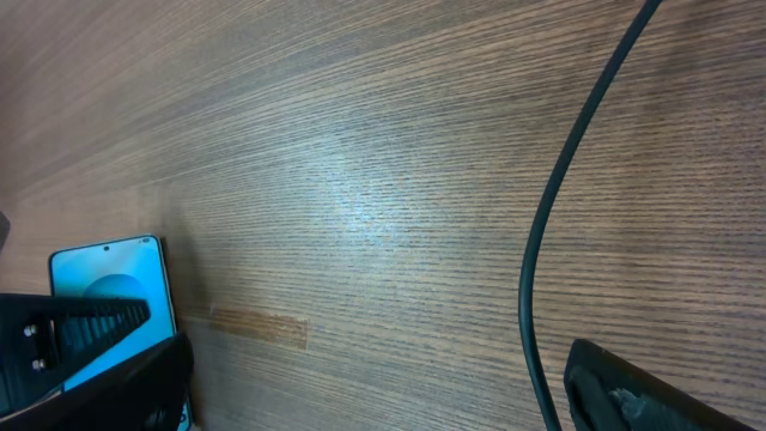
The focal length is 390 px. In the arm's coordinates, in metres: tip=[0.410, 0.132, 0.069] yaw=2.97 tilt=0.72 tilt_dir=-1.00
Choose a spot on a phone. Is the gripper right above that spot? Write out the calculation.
Phone: at (115, 268)
Spot straight below the gripper: (479, 310)
Offset right in the image ≈ -0.252 m
Offset up in the image ≈ 0.010 m
Image right, in the arm's axes = (cos(yaw), sin(yaw)) = (cos(2.97), sin(2.97)) = (-0.985, 0.171)
Image up, in the arm's axes = (-sin(yaw), cos(yaw)) = (-0.171, -0.985)
Move = offset right × image right + offset up × image up = -0.252 × (-0.985, 0.171) + 0.010 × (-0.171, -0.985) = (0.247, -0.053) m
Target = tip + move = (0.410, 0.132) + (0.247, -0.053) = (0.657, 0.079) m
Length of the move = √(0.247² + (-0.053)²) = 0.253 m
Lined up (within 0.02 m)? 0.253 ≥ 0.02, so no
